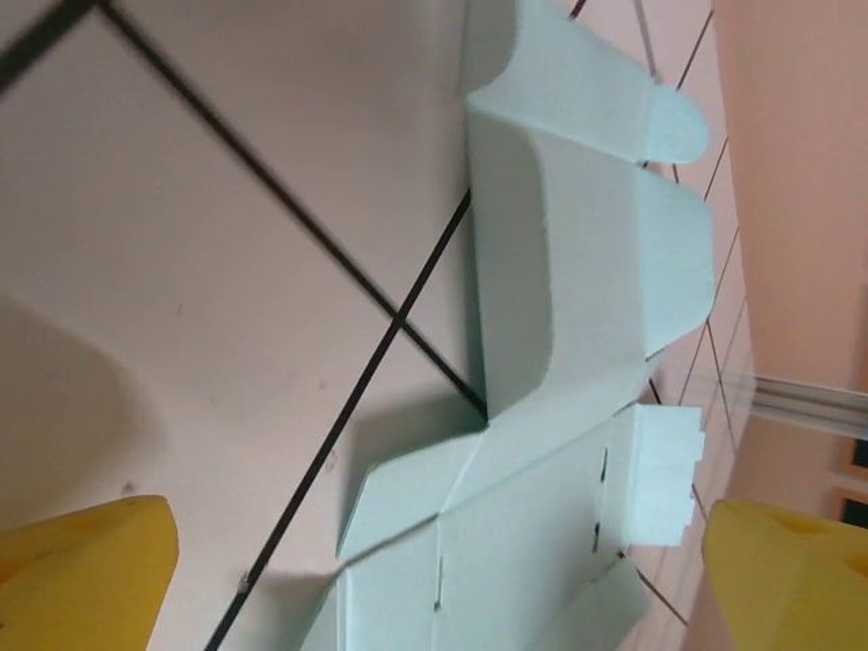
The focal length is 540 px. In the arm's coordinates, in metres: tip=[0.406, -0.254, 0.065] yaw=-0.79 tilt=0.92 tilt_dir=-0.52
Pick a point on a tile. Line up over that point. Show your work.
Tile: pixel (676, 21)
Going straight down, the gripper lands at: (256, 437)
Gap right in the image ≈ 0.264 m
Gap up in the image ≈ 0.148 m
Image right, in the arm's axes = (cos(yaw), sin(yaw)) = (cos(-0.79), sin(-0.79)) = (0.704, -0.710)
Image up, in the arm's axes = (-sin(yaw), cos(yaw)) = (0.710, 0.704)
Move = gap right × image right + gap up × image up = 0.264 × (0.704, -0.710) + 0.148 × (0.710, 0.704) = (0.291, -0.083) m
Target = tip + move = (0.406, -0.254) + (0.291, -0.083) = (0.697, -0.337) m
Distance to move = √(0.291² + (-0.083)²) = 0.303 m
Lined up before the move (within 0.02 m)? 0.303 ≥ 0.02, so no
